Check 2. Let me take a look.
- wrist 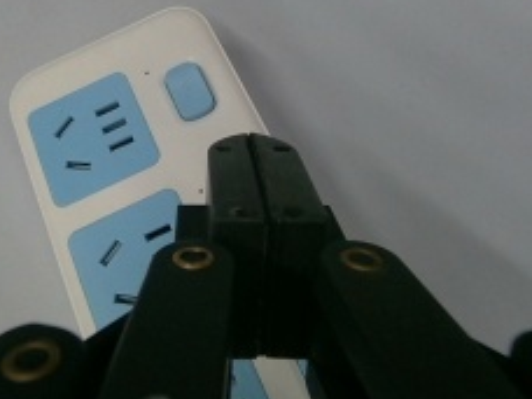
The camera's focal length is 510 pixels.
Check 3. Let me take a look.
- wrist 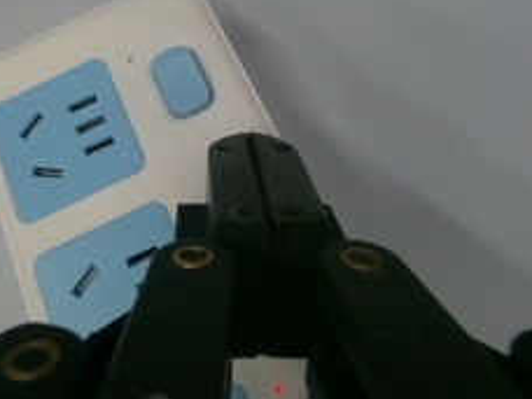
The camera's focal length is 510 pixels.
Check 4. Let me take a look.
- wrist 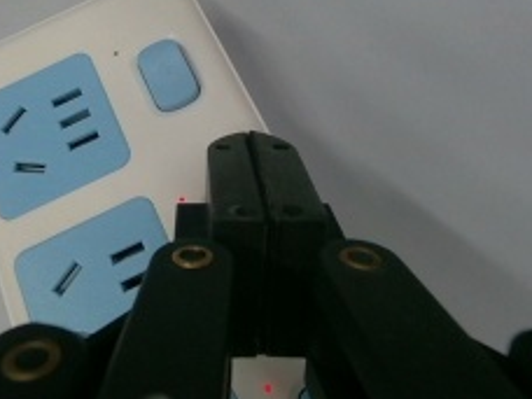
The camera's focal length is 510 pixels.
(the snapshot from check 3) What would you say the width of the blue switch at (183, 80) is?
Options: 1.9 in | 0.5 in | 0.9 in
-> 0.5 in
